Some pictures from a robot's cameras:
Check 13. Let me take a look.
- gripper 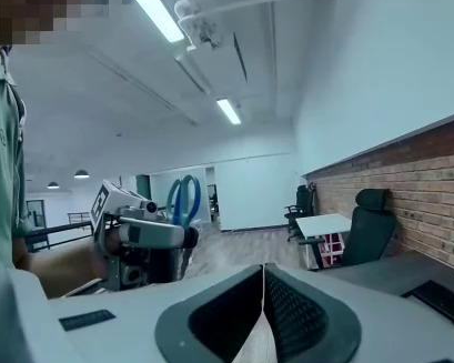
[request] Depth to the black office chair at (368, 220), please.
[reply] 0.88 metres
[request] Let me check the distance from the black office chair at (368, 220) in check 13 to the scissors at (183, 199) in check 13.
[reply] 1.23 metres
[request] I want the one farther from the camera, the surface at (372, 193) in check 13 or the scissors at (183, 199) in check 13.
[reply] The surface at (372, 193) in check 13
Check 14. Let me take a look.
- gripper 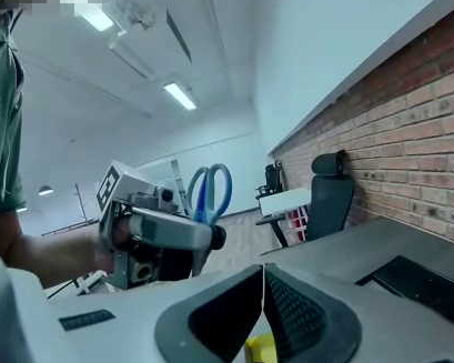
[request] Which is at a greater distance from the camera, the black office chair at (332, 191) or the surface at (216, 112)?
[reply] The surface at (216, 112)
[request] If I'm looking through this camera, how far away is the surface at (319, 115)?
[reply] 1.03 metres
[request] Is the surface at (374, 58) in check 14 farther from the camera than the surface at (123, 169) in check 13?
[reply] No
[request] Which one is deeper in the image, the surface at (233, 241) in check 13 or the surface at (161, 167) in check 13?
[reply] The surface at (161, 167) in check 13
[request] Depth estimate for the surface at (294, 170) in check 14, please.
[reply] 2.12 metres
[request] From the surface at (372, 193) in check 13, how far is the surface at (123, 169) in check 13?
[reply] 5.51 metres
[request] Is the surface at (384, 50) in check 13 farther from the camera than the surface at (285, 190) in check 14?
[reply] No
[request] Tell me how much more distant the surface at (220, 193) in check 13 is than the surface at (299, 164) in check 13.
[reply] 0.70 metres
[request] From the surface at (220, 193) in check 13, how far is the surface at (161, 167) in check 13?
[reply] 1.77 metres
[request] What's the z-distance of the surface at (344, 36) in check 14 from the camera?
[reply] 0.39 metres
